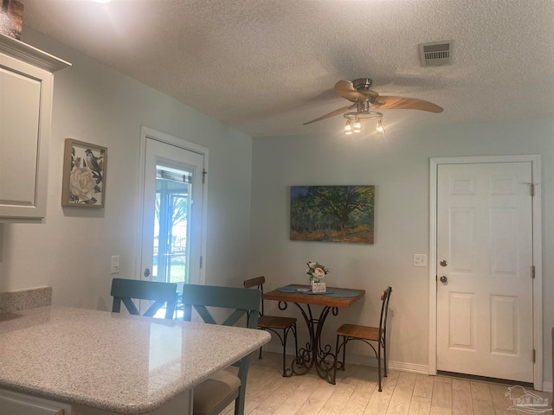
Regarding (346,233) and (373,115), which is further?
(346,233)

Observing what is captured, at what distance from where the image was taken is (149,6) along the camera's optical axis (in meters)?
1.90

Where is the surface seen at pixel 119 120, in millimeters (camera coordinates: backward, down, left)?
(-2752, -595, 1081)

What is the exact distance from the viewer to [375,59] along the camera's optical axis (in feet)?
7.93

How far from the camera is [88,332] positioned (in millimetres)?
1698

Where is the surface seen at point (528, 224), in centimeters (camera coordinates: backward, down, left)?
(-360, 15, -225)

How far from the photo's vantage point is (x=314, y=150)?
438 cm

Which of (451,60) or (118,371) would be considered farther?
(451,60)

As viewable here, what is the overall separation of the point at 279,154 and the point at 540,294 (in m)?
2.85

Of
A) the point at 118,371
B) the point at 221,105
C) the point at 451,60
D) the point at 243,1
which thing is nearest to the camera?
the point at 118,371

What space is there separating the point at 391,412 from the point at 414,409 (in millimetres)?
205

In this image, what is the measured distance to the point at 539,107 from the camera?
3.29 m

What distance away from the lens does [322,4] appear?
5.99ft

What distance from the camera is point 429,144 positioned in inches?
156

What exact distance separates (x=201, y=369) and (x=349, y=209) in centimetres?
308

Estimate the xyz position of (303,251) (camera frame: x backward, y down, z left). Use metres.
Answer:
(-4.37, 0.47, -0.29)

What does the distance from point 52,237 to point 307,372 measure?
2549 mm

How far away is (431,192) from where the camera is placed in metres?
3.90

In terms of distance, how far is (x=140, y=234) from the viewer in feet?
9.61

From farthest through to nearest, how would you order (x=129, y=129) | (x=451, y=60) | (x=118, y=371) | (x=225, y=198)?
(x=225, y=198) > (x=129, y=129) > (x=451, y=60) > (x=118, y=371)

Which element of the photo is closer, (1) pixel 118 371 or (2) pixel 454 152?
(1) pixel 118 371

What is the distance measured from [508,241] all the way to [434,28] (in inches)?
94.8

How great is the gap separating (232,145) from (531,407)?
3467 millimetres
